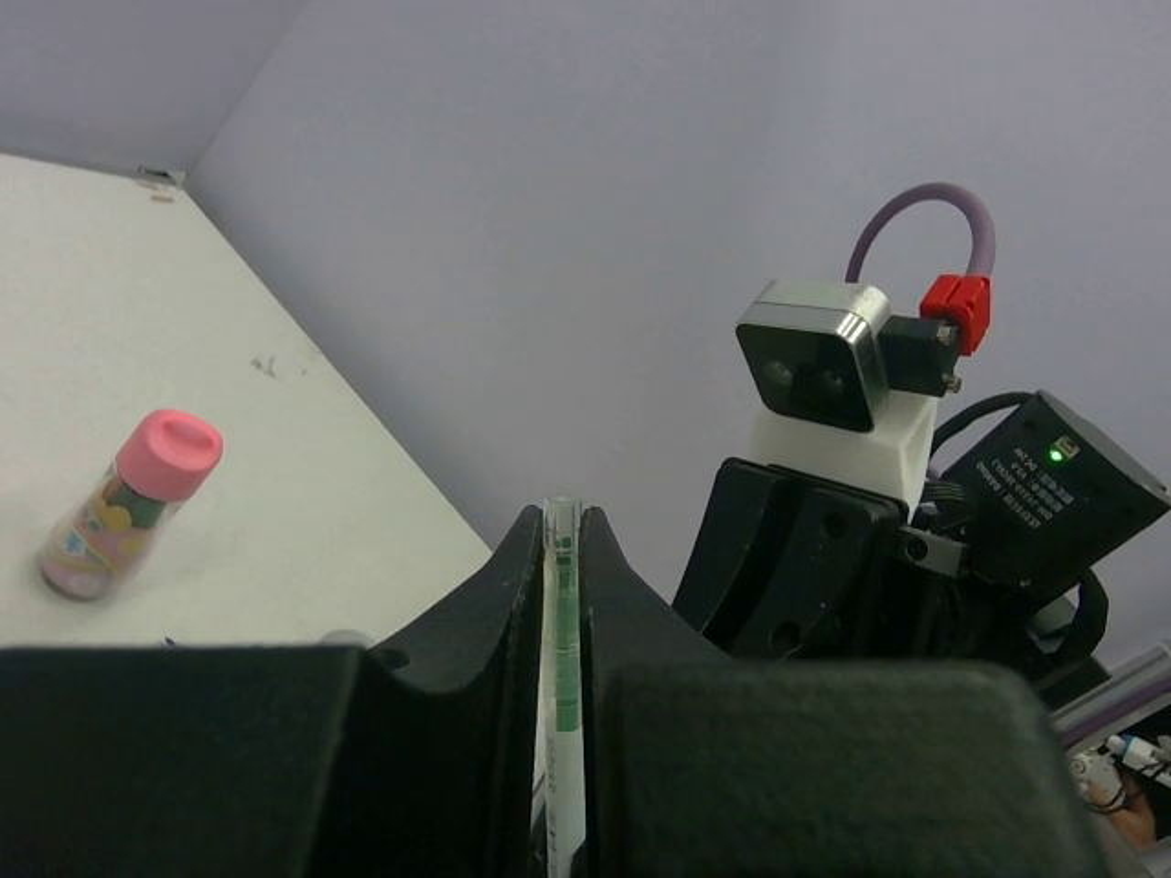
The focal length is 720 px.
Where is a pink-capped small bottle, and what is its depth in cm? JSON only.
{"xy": [99, 544], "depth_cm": 38.3}
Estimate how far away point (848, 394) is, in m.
0.211
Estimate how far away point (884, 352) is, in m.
0.205
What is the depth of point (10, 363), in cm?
47.5
